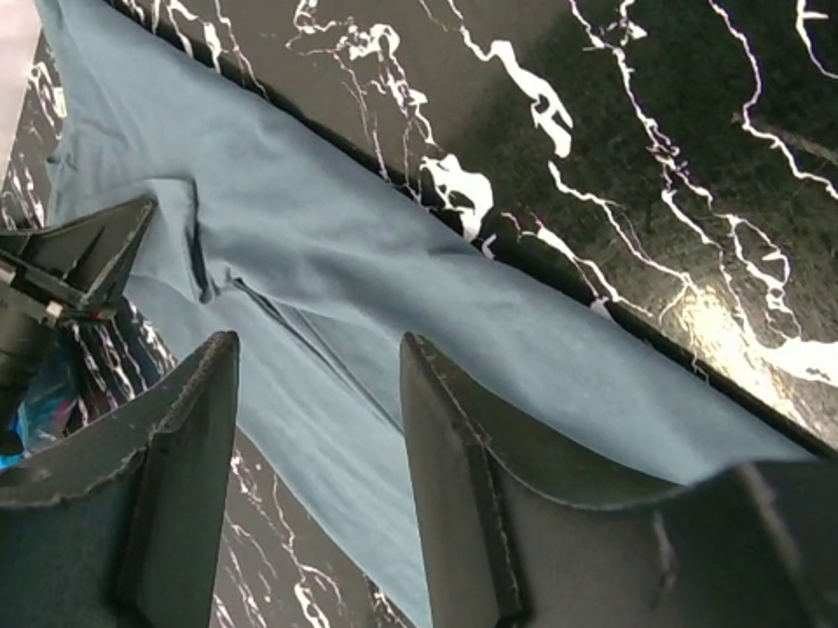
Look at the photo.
the cloth seen at <280, 245> side relative to gripper (left/right): left
lens-to-cloth seen at <280, 245> distance (mm): 381
